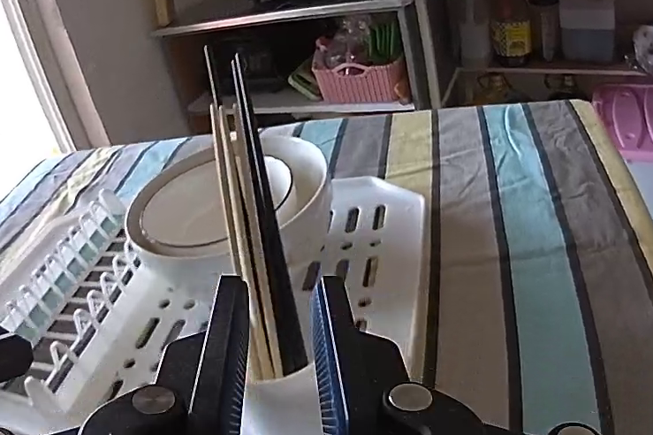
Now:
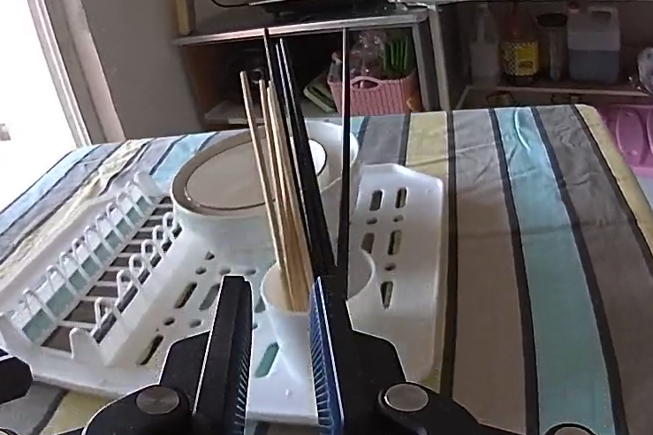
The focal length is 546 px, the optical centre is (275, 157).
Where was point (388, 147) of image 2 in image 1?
[367, 154]
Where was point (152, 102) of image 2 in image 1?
[133, 96]
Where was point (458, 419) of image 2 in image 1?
on the gripper
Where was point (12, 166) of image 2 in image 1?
[1, 162]
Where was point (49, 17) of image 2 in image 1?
[22, 14]
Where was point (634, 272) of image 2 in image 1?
[635, 304]
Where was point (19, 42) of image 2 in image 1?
out of view
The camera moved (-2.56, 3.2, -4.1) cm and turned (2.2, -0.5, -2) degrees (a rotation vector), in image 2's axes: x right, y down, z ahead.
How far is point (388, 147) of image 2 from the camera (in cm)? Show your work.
In image 1: (367, 154)
Lens distortion: small
With the camera's turn undone = (367, 154) rotated by (-2.2, 0.5, 2) degrees = (372, 178)
Disparity in y = 178 - 147 = 31 px
Pixels from centre = 178 - 157 = 21 px
Depth = (focal length * move down - pixels from centre * move ahead) / disparity = (546 * 3.2 - 21 * (-4.1)) / 31 = (1747.2 - (-86.1)) / 31 = 1833.3 / 31 = 59.1 cm
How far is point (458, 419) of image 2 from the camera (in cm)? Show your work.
In image 1: it moves with the camera, so can't triangulate
Estimated depth ~ 7.1 cm
